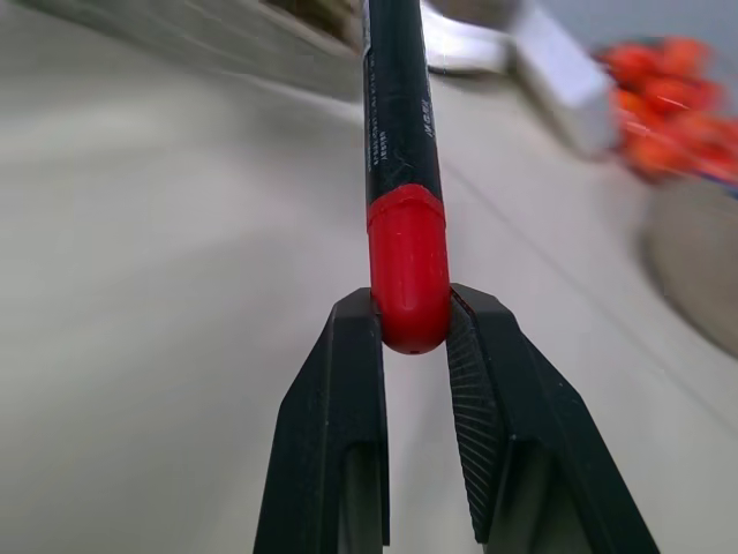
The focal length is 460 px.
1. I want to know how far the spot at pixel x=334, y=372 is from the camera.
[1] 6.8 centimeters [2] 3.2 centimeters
[1]
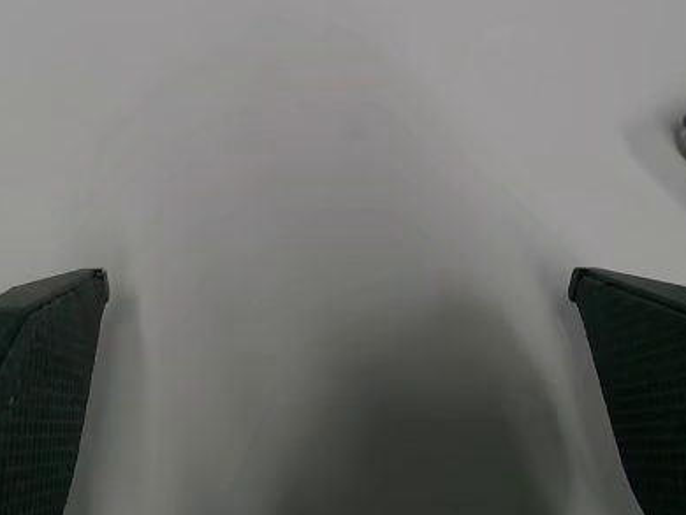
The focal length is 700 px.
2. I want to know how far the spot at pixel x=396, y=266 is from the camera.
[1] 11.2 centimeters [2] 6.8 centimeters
[1]
